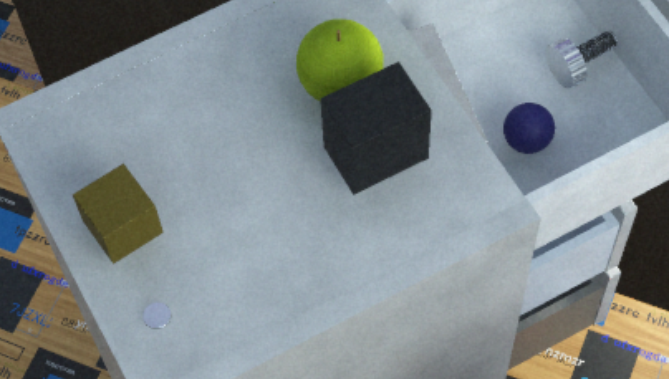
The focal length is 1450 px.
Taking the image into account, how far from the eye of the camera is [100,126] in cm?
101.9

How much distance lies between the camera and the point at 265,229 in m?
0.977

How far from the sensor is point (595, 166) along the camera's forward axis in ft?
3.402

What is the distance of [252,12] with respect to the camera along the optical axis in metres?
1.061

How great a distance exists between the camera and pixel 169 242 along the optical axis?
0.974 metres
